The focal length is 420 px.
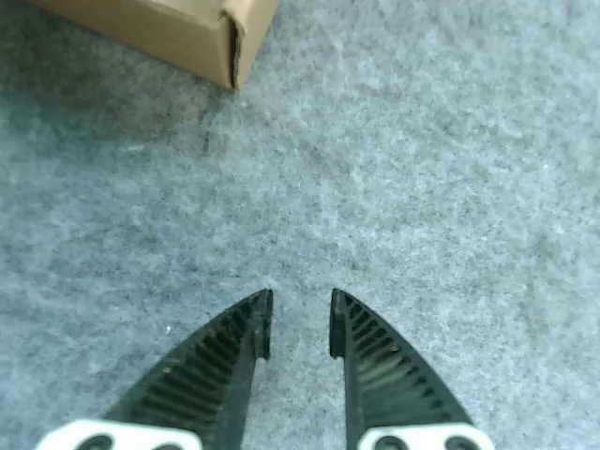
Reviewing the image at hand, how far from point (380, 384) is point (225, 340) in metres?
0.04

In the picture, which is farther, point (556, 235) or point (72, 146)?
point (556, 235)

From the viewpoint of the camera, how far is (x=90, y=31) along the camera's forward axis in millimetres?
133

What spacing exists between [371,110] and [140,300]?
0.10 meters

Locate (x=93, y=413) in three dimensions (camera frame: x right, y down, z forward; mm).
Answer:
(-63, 54, 122)

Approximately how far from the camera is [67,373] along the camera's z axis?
122 millimetres

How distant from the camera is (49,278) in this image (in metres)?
0.12

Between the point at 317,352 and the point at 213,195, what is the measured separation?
59mm

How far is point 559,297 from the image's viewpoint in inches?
5.78

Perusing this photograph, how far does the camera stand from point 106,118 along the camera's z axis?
131mm

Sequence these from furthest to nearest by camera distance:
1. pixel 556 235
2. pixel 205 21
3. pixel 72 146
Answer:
pixel 556 235, pixel 72 146, pixel 205 21

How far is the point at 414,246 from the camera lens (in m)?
0.14

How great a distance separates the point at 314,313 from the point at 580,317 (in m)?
0.09

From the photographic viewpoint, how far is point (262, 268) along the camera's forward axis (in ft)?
0.44

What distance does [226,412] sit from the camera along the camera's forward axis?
81mm

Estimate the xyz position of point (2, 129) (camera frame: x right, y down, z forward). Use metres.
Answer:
(-0.092, -0.029, 0.126)

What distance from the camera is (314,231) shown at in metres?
0.14

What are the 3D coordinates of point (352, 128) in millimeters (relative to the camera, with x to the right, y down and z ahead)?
(14, -33, 142)

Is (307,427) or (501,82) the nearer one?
(307,427)

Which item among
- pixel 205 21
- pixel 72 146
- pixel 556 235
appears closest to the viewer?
pixel 205 21

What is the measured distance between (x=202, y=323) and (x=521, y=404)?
0.11 m

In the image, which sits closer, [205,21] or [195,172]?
[205,21]

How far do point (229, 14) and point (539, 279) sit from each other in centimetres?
12.8
